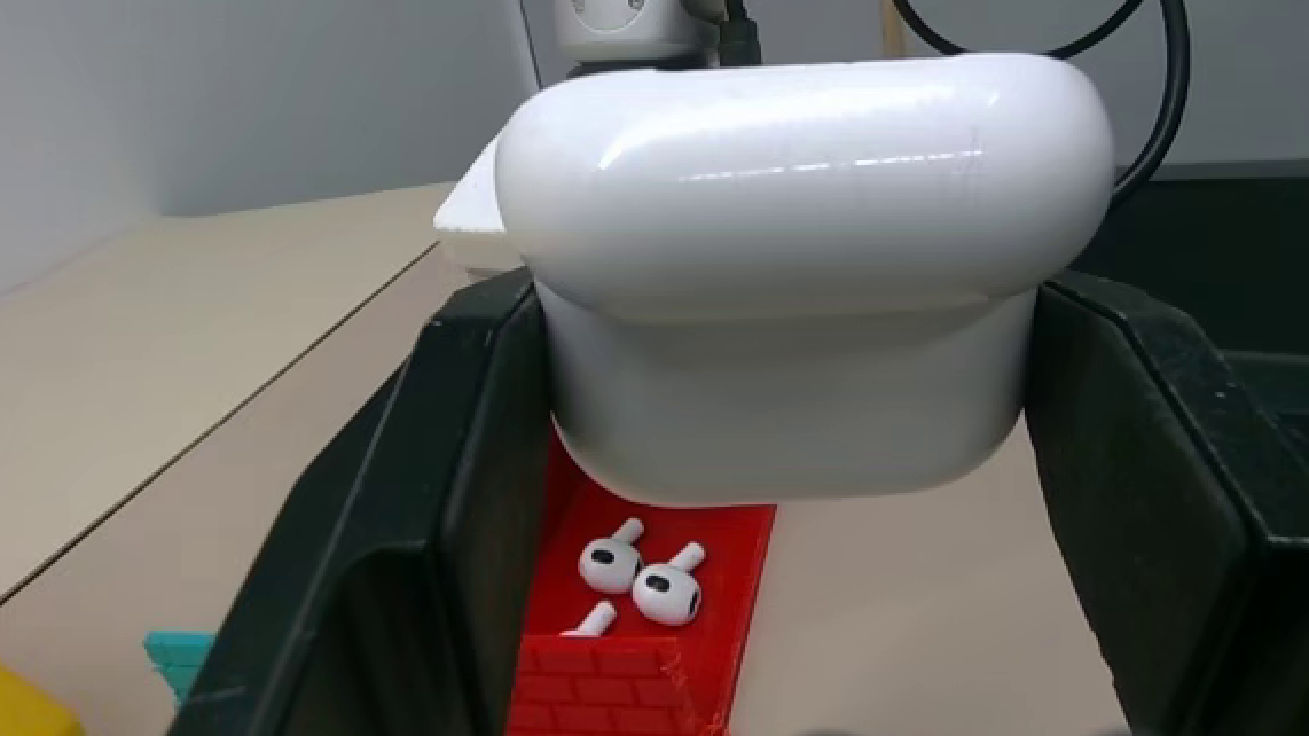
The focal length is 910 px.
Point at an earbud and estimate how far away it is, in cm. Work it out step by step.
Pixel: (665, 594)
Edge pixels: (636, 580), (698, 586)
Size in the image = sqrt((698 - 636)^2 + (586 - 580)^2) = 62 px
Physical size ≈ 1.6 cm
Distance = focal length * physical size / size in the image = 910 * 1.6 / 62 = 23.5 cm
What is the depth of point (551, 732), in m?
0.20
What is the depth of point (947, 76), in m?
0.07
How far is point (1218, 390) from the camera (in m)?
0.07
